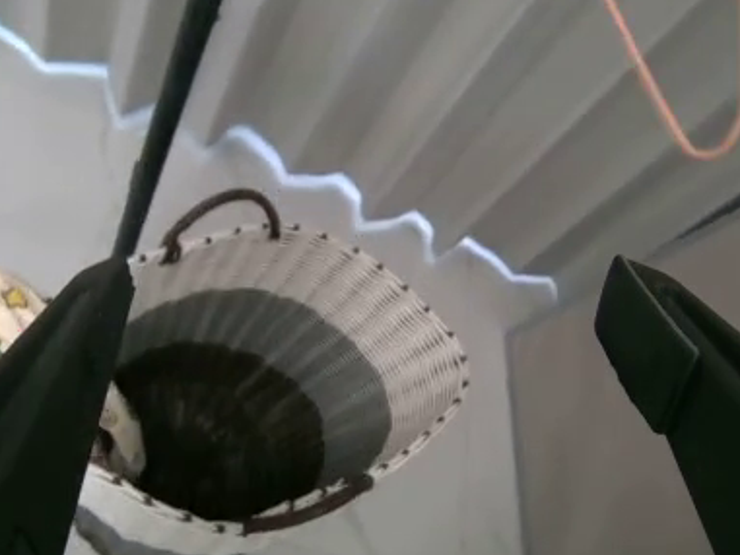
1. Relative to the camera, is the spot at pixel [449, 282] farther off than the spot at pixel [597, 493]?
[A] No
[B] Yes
B
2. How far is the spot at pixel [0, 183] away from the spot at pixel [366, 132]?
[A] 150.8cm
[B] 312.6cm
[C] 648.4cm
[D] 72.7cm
D
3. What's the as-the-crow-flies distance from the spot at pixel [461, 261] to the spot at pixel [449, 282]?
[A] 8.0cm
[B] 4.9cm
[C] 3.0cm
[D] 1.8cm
A
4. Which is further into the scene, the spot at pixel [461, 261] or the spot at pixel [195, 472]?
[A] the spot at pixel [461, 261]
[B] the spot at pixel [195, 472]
A
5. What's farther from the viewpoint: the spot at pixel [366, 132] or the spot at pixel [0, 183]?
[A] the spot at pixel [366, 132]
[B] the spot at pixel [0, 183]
A
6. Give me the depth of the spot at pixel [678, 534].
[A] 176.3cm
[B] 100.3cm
B
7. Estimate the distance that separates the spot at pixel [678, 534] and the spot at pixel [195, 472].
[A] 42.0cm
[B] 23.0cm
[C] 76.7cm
C
